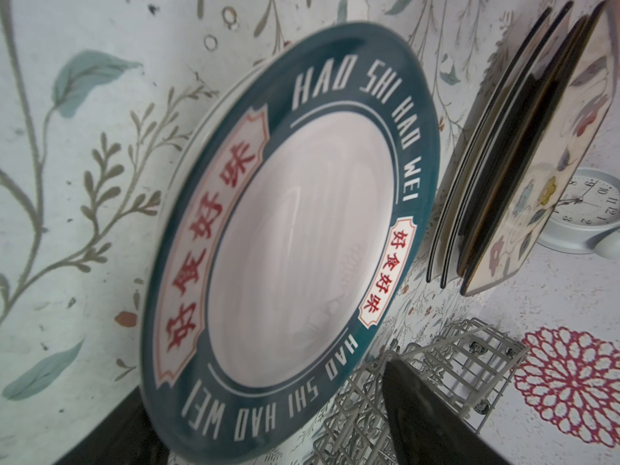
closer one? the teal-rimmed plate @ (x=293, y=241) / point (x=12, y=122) Point (x=12, y=122)
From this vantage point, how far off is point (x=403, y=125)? 14.1 centimeters
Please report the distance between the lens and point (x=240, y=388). 12.7 centimeters
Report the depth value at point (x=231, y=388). 12.1 centimeters
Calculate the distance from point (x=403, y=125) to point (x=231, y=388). 15.0 centimeters
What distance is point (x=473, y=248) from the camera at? 23.4 centimeters
